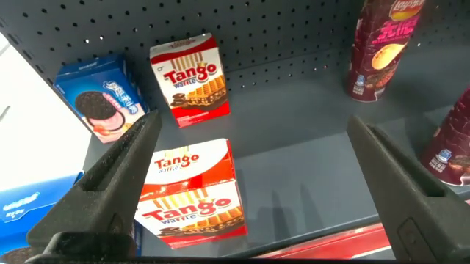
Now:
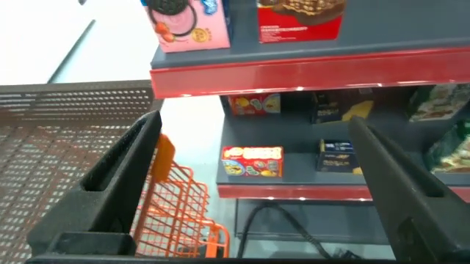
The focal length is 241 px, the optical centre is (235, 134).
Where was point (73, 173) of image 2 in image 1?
out of view
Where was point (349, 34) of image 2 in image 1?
[256, 220]
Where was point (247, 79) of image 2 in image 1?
out of view
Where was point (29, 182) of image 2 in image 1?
out of view
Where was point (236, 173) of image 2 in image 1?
out of view
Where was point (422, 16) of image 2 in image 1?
[316, 185]
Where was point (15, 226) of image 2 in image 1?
out of view
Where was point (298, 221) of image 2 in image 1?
out of view
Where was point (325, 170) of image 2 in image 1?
out of view
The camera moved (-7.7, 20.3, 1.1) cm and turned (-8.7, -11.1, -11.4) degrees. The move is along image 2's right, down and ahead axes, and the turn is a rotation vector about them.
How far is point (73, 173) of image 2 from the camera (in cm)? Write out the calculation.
In image 1: out of view, so can't triangulate
Estimated depth: about 41.4 cm
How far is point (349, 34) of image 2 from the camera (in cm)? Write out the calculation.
In image 1: (256, 220)
Lens distortion: small
With the camera's turn undone = (256, 220) rotated by (8.7, 11.1, 11.4) degrees = (288, 190)
Parallax in y = 190 - 34 = 156 px
Pixels from centre = 190 - 134 = 56 px
Depth = (focal length * move down - pixels from centre * move ahead) / parallax = (241 * 20.3 - 56 * 1.1) / 156 = (4892.3 - 61.6) / 156 = 4830.7 / 156 = 31.0 cm
